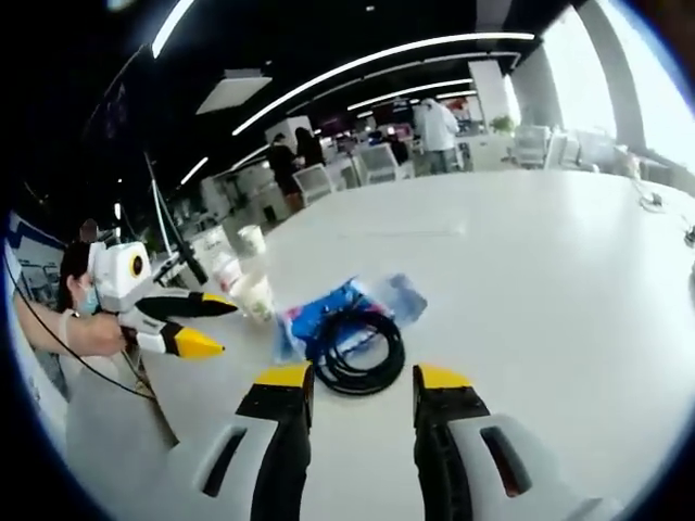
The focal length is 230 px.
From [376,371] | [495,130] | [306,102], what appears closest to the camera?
[376,371]

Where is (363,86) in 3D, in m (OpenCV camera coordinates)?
(0.064, -4.074, 4.086)

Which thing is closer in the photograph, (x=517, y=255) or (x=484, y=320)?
(x=484, y=320)

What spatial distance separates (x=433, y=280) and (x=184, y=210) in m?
5.261

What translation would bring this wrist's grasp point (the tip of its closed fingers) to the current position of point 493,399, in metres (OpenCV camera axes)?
(0.115, 0.073, 0.036)

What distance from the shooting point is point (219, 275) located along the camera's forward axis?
358 mm

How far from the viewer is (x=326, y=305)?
1.087 feet

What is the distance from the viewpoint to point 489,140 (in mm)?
2292

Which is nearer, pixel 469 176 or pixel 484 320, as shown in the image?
pixel 484 320

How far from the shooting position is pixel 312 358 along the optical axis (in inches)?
9.93

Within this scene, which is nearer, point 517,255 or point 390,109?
point 517,255

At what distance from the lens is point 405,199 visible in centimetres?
74.4

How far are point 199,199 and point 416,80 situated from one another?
5.560m

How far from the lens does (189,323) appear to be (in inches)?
17.88

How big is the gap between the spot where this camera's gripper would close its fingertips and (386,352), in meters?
0.137

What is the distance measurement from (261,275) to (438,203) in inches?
20.23

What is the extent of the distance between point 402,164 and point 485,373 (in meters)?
2.819

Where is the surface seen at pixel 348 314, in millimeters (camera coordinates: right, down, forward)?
(-15, 61, 279)

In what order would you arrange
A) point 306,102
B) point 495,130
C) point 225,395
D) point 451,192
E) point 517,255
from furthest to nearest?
point 306,102, point 495,130, point 451,192, point 517,255, point 225,395

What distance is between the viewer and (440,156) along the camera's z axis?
2.450 metres

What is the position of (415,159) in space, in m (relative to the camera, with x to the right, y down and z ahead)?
(0.759, -1.466, 2.885)

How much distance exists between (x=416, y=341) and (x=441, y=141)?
8.785 ft

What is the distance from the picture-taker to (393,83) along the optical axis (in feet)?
13.172

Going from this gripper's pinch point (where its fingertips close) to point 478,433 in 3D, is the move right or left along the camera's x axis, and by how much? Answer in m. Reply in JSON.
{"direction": "right", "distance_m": 0.023}

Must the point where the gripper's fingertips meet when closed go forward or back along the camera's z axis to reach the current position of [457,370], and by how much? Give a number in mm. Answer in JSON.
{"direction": "forward", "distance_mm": 80}

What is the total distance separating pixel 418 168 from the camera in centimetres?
288.1

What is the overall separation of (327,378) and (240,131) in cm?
549.6
